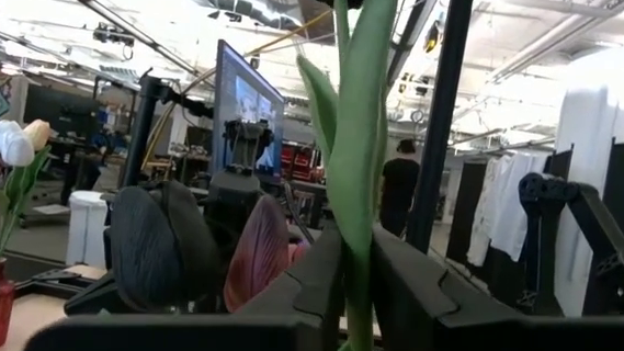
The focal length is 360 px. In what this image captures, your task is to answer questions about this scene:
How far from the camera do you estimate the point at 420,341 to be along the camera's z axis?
0.212 ft

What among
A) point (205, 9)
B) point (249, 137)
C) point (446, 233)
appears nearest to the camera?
point (249, 137)

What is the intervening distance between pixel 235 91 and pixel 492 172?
4.51m

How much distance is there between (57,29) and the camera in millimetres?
4946

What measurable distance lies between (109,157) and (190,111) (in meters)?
4.09

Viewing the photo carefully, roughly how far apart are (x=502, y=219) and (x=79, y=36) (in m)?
6.04

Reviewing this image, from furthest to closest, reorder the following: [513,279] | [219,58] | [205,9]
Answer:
[205,9], [513,279], [219,58]

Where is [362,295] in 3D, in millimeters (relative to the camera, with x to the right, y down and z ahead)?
(14, 32, 94)

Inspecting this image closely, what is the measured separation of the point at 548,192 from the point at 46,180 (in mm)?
5752

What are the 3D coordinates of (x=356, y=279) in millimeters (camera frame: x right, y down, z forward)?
(12, 28, 94)

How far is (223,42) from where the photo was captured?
42.84 inches

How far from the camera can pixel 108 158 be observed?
4.70m

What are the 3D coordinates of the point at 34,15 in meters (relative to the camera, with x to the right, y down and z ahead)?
(-3.599, -2.071, 4.722)

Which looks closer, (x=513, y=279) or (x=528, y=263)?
(x=528, y=263)

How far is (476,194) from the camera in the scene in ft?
16.89

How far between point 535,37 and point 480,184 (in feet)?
6.99

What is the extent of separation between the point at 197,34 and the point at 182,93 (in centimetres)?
376.1

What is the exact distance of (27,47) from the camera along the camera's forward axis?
4.98 meters

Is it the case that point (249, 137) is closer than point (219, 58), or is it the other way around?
point (249, 137)

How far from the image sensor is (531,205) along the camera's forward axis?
2.113ft

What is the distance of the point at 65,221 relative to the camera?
4257 millimetres

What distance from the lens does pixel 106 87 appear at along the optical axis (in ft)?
16.61

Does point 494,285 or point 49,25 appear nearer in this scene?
point 494,285
